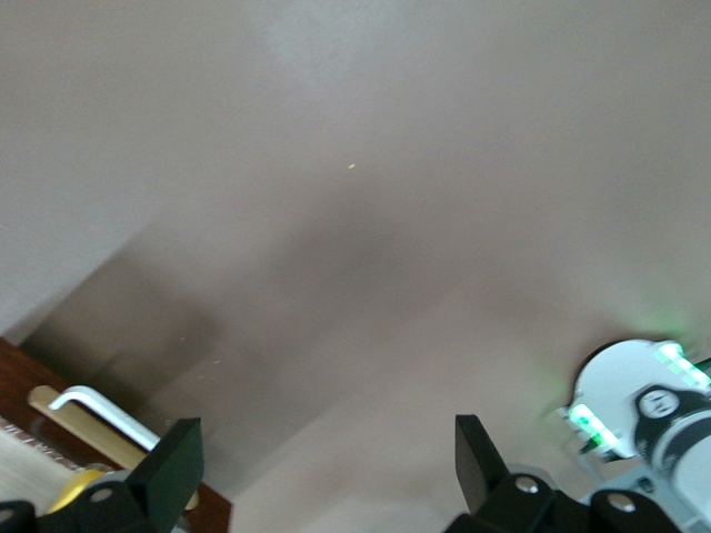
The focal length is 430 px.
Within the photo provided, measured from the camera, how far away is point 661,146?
0.543 m

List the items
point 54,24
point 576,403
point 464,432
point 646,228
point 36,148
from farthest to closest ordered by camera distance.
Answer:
point 576,403 > point 646,228 > point 36,148 > point 54,24 > point 464,432

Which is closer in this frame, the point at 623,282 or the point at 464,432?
the point at 464,432

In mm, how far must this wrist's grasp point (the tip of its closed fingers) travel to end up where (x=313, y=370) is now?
451

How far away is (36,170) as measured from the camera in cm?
47.4

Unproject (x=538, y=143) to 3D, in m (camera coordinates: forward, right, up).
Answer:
(0.525, 0.221, 0.153)

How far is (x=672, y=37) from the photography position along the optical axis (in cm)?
49.9

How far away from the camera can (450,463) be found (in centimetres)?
69.2

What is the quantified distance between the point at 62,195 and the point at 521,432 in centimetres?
72.1

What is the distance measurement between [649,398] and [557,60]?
0.441 meters

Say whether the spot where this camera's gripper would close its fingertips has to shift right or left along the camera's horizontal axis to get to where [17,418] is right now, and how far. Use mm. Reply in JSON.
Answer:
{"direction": "left", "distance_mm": 296}

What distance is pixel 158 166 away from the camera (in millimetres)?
487

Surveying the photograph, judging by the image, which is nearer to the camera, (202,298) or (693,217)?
(202,298)

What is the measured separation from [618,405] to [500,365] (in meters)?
0.159

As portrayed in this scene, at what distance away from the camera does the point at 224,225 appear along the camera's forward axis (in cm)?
51.9

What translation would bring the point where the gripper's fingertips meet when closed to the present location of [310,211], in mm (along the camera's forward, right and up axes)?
(361, -47, 129)

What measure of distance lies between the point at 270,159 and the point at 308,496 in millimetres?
528

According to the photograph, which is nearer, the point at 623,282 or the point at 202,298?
the point at 202,298

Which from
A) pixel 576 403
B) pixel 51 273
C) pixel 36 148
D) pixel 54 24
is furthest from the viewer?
pixel 576 403

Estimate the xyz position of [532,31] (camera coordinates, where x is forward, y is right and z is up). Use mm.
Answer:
(480, 197, 267)

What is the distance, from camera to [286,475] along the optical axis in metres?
0.664

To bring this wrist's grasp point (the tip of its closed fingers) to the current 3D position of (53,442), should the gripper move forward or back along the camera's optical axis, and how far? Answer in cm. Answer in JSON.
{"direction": "forward", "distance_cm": 22.8}

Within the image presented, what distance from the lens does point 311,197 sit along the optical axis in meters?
0.518

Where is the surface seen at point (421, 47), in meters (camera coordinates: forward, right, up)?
(0.474, 0.070, 0.245)

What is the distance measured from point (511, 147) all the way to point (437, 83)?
121 millimetres

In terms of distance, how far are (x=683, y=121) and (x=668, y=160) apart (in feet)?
0.158

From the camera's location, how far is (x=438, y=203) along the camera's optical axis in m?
0.538
